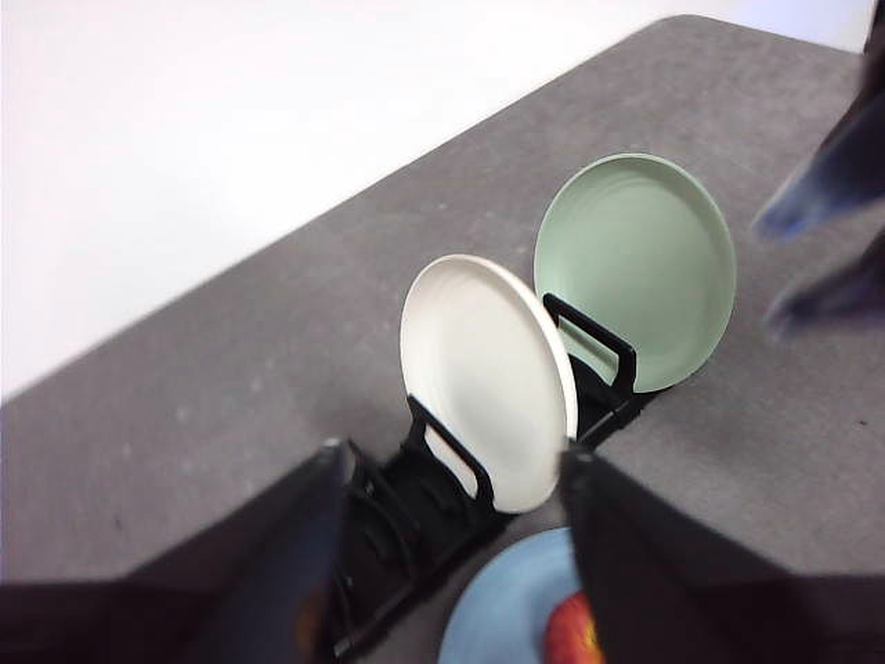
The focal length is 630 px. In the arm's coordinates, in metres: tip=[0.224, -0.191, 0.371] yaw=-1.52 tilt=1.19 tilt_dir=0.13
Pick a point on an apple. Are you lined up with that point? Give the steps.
Apple: at (570, 635)
Where the gripper would land if lowered straight down: below the image
Offset right in the image ~ 0.020 m
Offset up in the image ~ -0.042 m (measured in the arm's xy plane; from this camera angle, the point appears above the landing spot)
Image right, in the arm's axes = (cos(yaw), sin(yaw)) = (cos(-1.52), sin(-1.52)) = (0.051, -0.999)
Image up, in the arm's axes = (-sin(yaw), cos(yaw)) = (0.999, 0.051)
Move = offset right * image right + offset up * image up = 0.020 * (0.051, -0.999) + (-0.042) * (0.999, 0.051) = (-0.041, -0.022) m
Goal = tip + move = (0.224, -0.191) + (-0.041, -0.022) = (0.183, -0.213) m
Distance to move = sqrt((-0.041)**2 + (-0.022)**2) = 0.047 m
Lined up (within 0.02 m)? 0.047 >= 0.02, so no
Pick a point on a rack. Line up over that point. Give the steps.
Rack: at (415, 512)
Where the gripper would land if lowered straight down: below the image
Offset right in the image ~ -0.101 m
Offset up in the image ~ 0.204 m
Image right, in the arm's axes = (cos(yaw), sin(yaw)) = (cos(-1.52), sin(-1.52)) = (0.051, -0.999)
Image up, in the arm's axes = (-sin(yaw), cos(yaw)) = (0.999, 0.051)
Move = offset right * image right + offset up * image up = -0.101 * (0.051, -0.999) + 0.204 * (0.999, 0.051) = (0.199, 0.111) m
Goal = tip + move = (0.224, -0.191) + (0.199, 0.111) = (0.423, -0.080) m
Distance to move = sqrt(0.199**2 + 0.111**2) = 0.228 m
Lined up to begin with (within 0.02 m)? 0.228 >= 0.02, so no
